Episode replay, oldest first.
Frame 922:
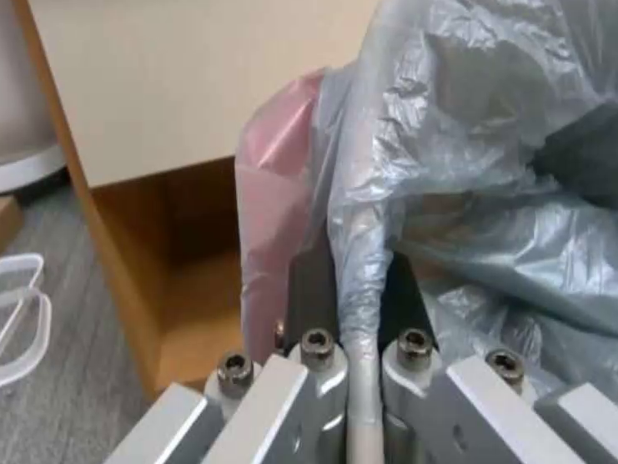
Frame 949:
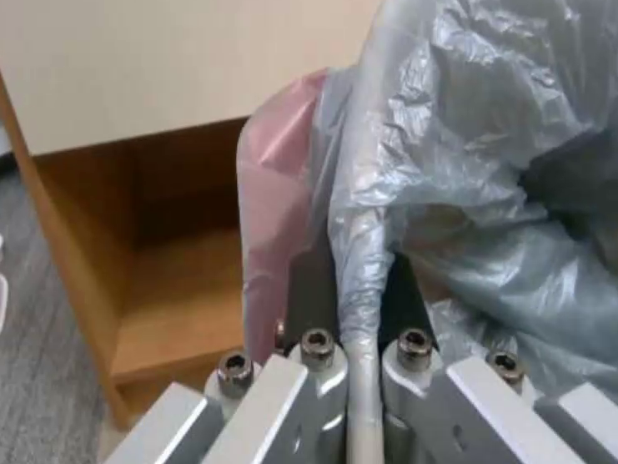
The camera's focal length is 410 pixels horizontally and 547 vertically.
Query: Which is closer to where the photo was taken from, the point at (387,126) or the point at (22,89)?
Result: the point at (387,126)
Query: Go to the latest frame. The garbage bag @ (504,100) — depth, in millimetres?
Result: roughly 116 millimetres
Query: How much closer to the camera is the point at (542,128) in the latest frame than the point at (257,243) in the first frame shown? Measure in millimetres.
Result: 20 millimetres
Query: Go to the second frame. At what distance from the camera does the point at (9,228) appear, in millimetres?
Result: roughly 780 millimetres
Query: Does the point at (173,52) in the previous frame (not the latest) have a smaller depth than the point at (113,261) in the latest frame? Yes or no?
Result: yes
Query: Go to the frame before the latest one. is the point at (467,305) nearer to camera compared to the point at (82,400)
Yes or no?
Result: yes
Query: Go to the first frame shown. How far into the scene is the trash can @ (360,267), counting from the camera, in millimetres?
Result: roughly 102 millimetres
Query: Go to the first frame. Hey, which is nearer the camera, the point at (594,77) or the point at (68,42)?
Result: the point at (594,77)
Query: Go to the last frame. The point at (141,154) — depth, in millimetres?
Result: roughly 667 millimetres
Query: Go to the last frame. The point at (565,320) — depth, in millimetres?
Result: roughly 146 millimetres
